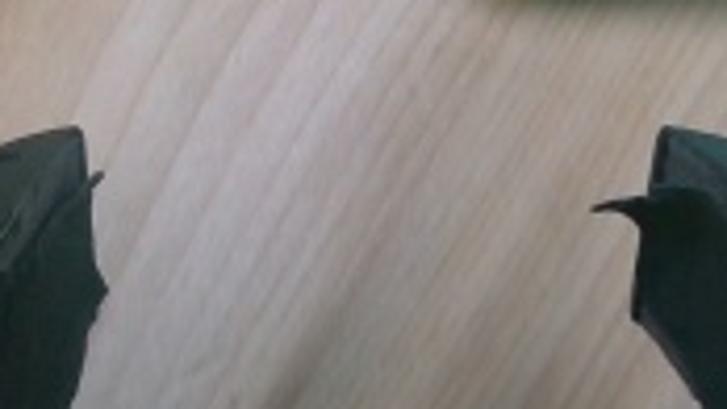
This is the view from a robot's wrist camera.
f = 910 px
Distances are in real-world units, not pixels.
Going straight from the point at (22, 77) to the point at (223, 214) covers 47 mm.
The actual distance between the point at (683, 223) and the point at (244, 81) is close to 81 mm.
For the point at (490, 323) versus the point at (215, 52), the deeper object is the point at (215, 52).
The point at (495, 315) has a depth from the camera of 134 mm.
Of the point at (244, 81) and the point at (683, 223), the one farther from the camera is the point at (244, 81).
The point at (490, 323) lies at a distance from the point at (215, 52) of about 66 mm.
